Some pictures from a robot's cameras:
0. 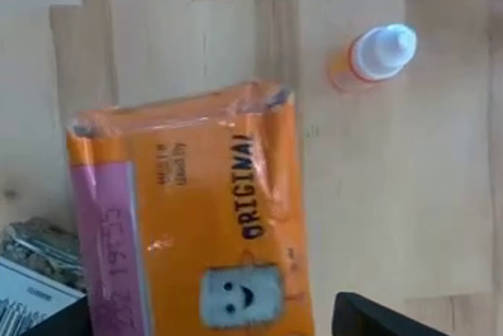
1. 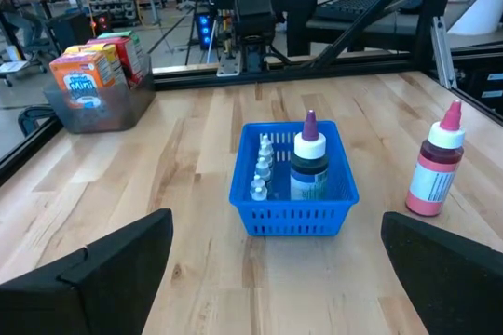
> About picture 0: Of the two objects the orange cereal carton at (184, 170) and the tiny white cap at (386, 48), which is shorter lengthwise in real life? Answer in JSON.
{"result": "tiny white cap"}
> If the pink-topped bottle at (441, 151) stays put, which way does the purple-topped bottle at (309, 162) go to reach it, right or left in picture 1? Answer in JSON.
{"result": "right"}
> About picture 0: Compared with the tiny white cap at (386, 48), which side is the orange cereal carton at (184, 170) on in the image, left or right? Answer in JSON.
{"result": "left"}
